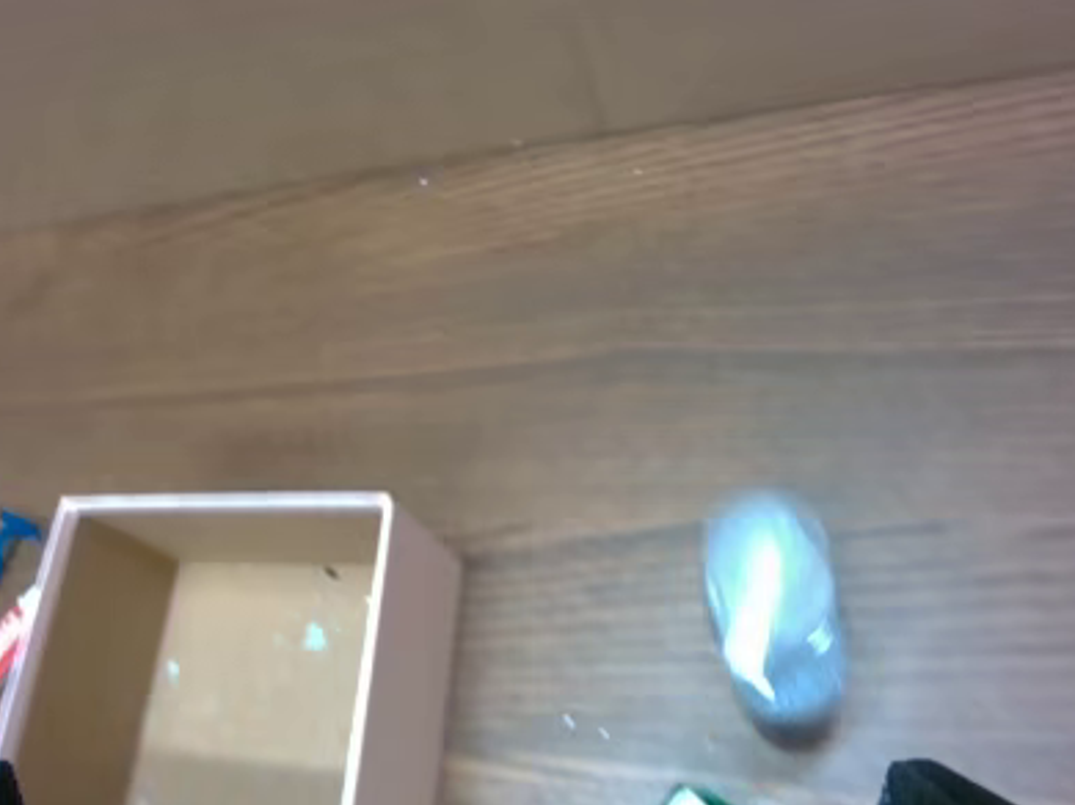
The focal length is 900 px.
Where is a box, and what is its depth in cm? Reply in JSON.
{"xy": [219, 734], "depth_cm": 49.3}
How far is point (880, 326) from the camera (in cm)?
45.6
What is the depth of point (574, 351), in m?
0.513
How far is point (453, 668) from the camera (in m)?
0.463
